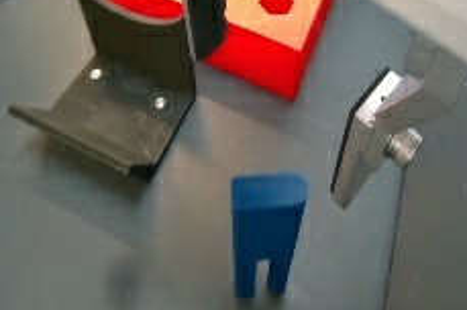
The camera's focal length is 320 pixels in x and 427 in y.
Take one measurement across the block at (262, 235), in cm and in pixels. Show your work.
Real size ≈ 3.6 cm
Opposite edges: (233, 235), (296, 235)
Apparent size = 296 - 233 = 63 px
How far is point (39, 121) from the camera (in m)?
0.257
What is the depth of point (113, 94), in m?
0.314
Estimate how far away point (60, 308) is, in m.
0.229
